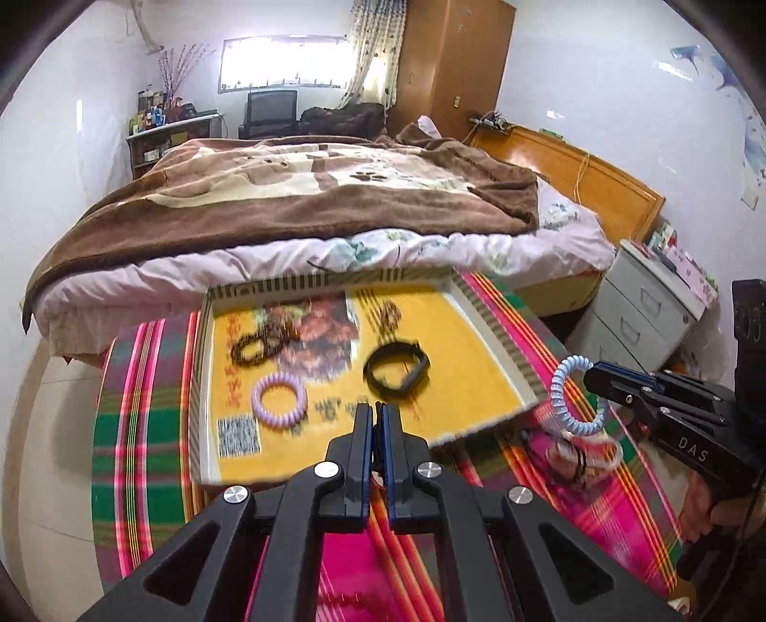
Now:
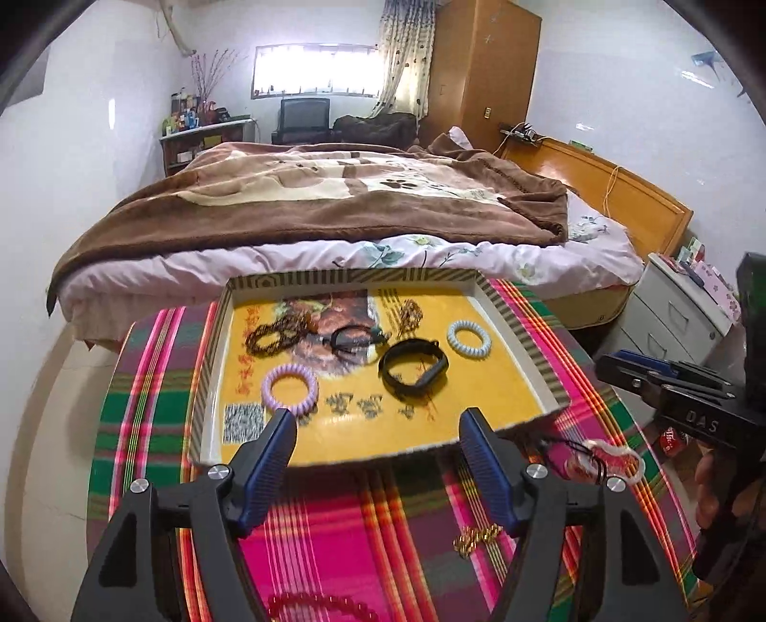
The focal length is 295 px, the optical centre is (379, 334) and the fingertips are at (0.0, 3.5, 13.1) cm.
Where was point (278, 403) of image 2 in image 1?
[269, 413]
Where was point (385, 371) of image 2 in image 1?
[369, 374]
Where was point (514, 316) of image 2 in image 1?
[490, 313]
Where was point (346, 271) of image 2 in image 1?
[323, 274]
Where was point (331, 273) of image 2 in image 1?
[309, 278]
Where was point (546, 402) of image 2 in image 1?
[525, 396]
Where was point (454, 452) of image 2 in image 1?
[440, 450]
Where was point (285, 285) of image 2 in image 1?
[263, 292]
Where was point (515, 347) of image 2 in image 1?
[492, 343]
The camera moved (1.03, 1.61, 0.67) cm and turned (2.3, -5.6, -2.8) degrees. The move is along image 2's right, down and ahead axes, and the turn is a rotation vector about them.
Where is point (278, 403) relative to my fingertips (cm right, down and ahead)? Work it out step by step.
Same point in image 1: (269, 413)
Lens distortion: too large to triangulate
Estimated depth ≈ 23.2 cm
Right of the camera ≈ -8.4 cm
Down from the camera ≈ 5.8 cm
Offset = (right, down, depth) - fingertips = (-8.4, 5.8, 23.2) - (0.0, 3.5, 13.1) = (-8.4, 2.3, 10.1) cm
Between the fingers? no
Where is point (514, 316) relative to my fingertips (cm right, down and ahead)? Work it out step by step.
Same point in image 1: (490, 313)
Lens distortion: small
Corrected for the turn = (490, 313) rotated by (-2.3, 5.6, 2.8) degrees = (525, 331)
Parallax in y = 331 - 316 = 15 px
Pixels from centre = 331 - 334 = -3 px
Depth = (focal length × move down - pixels from centre × move ahead) / parallax = (295 × 1.61 - (-3) × 0.67) / 15 = (474.95 - (-2.01)) / 15 = 476.96 / 15 = 31.8 cm
Right of the camera ≈ 15.9 cm
Down from the camera ≈ -2.0 cm
Offset = (right, down, depth) - fingertips = (15.9, -2.0, 31.8) - (0.0, 3.5, 13.1) = (15.9, -5.5, 18.7) cm
Between the fingers? no
